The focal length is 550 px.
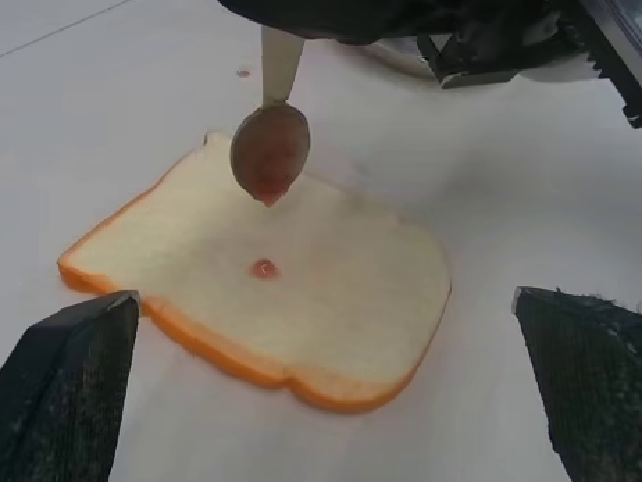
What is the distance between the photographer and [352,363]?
0.200 metres

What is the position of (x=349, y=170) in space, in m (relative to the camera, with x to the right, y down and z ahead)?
(0.015, -0.037, 0.296)

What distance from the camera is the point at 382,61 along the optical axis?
38.6 centimetres

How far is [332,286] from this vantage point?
0.225 meters

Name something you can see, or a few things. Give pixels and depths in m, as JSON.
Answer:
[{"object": "bread slice", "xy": [284, 278], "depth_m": 0.224}, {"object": "spoon", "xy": [271, 143], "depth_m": 0.184}]

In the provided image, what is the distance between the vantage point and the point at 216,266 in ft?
0.737

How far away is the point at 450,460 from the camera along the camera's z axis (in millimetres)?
188

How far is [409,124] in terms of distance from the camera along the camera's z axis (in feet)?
1.097

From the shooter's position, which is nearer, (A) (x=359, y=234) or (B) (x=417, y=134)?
(A) (x=359, y=234)

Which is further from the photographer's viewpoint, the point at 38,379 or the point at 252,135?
the point at 252,135

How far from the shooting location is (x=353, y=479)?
0.178m

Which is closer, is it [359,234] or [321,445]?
[321,445]

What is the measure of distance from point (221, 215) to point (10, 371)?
18.4cm

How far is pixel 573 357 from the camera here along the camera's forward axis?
0.086 m

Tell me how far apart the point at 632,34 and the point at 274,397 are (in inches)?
5.84

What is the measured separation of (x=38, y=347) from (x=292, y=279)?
15.5cm

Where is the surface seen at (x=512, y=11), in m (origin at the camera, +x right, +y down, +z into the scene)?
(0.047, -0.056, 0.139)

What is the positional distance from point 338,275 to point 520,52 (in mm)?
112
